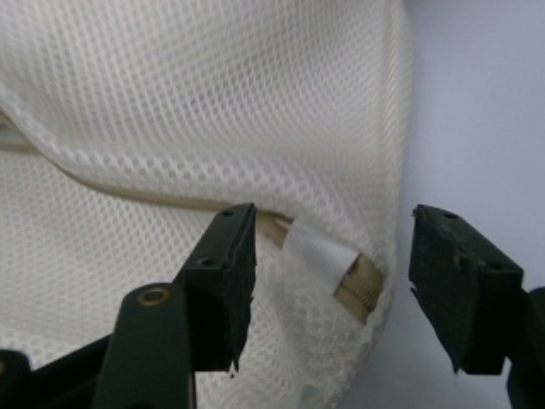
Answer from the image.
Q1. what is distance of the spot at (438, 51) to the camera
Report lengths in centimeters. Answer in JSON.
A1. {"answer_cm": 22.4}

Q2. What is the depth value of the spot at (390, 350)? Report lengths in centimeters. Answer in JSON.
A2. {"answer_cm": 15.3}

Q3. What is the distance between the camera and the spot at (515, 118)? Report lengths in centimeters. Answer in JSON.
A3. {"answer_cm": 19.4}

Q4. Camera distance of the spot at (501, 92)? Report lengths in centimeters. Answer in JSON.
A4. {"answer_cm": 20.4}

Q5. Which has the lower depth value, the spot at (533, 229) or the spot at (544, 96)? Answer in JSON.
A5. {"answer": "spot at (533, 229)"}

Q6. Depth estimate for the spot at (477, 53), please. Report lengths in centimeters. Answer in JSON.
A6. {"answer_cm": 22.0}

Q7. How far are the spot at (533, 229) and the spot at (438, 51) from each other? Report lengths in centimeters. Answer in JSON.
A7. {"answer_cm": 12.5}

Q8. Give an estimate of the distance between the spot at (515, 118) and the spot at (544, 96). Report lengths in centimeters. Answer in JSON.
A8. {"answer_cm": 2.7}

